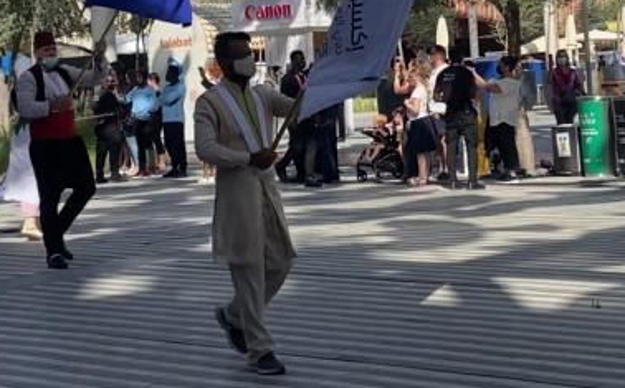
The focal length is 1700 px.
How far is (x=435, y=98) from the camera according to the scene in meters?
20.3

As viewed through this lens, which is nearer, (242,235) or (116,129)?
(242,235)

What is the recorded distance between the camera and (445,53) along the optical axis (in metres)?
20.8

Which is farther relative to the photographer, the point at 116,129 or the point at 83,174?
the point at 116,129

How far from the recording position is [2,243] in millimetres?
16090

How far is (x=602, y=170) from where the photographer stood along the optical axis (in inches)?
795

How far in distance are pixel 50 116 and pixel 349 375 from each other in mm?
5671

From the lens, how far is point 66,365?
9298 millimetres

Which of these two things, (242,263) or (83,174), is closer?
(242,263)

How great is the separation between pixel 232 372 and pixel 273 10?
23.0 m

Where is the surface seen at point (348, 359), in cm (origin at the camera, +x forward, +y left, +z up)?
(915, -19, -88)

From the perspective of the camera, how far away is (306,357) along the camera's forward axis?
9.26m

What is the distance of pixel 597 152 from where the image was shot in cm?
2013

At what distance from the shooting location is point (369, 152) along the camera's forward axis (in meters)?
22.6

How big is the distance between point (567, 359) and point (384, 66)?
76.8 inches

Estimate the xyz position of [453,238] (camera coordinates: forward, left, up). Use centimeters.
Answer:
(1459, -119, -37)

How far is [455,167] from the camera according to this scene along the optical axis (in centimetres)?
2016

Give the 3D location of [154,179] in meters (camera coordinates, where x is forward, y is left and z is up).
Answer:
(24.56, 2.28, 0.21)

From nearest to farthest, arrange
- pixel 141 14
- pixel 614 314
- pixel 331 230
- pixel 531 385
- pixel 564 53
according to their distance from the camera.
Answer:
1. pixel 531 385
2. pixel 614 314
3. pixel 141 14
4. pixel 331 230
5. pixel 564 53

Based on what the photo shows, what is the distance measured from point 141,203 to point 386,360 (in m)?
11.2

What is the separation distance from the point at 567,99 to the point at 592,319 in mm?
16892

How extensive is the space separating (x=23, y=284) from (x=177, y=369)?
13.4 feet

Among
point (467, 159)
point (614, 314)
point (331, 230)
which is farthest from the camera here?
point (467, 159)
